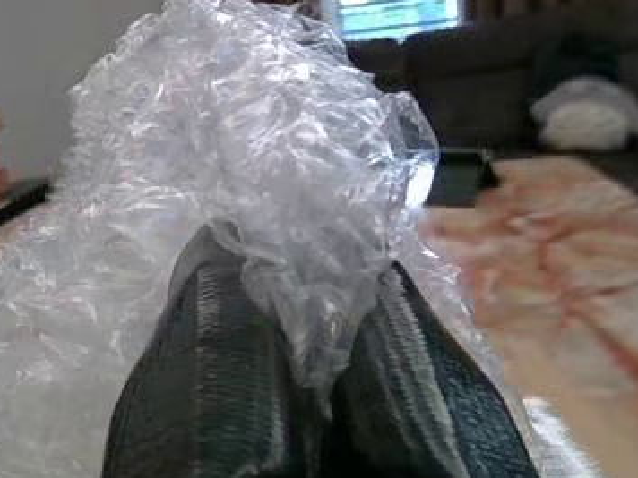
The bubble wrap near (235, 167) vs the spot at pixel (500, 190): is the first one farther from the camera?
No

Give me the direct distance from the spot at pixel (500, 190) to the spot at pixel (264, 142). Use inches. Round it. Spell it out.
Thirty-six inches

Is distance camera to the spot at pixel (565, 292) smaller than 12 inches?
No

which one closer to camera, the spot at pixel (343, 135) or the spot at pixel (63, 267)?
The spot at pixel (343, 135)

Which sits closer to the camera, the spot at pixel (264, 142) or the spot at pixel (599, 296), in this frame?
The spot at pixel (264, 142)

What depth would a depth sensor at the camera report for the spot at pixel (185, 224) (inches)? Round it. Spell it out.
Four inches

